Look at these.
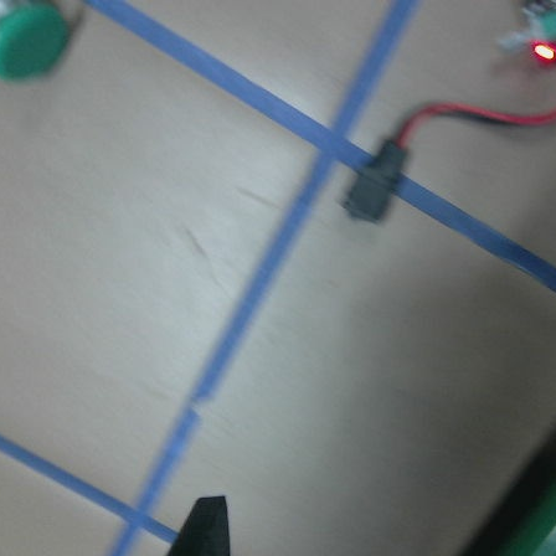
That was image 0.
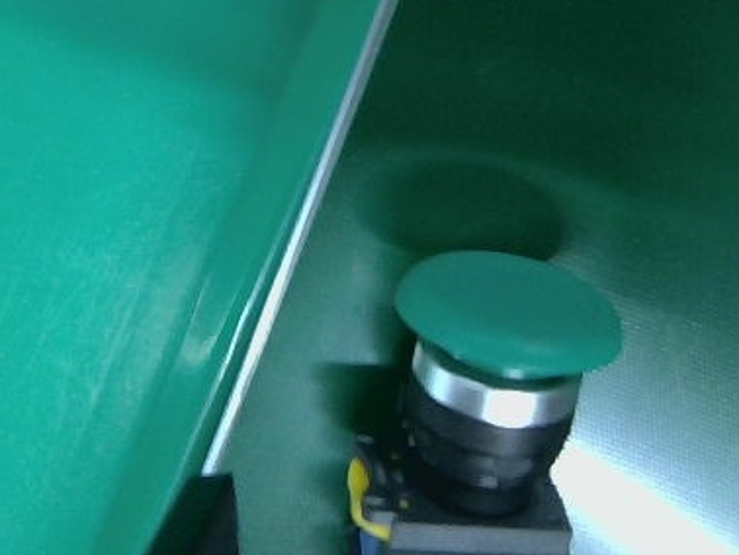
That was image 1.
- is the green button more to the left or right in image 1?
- right
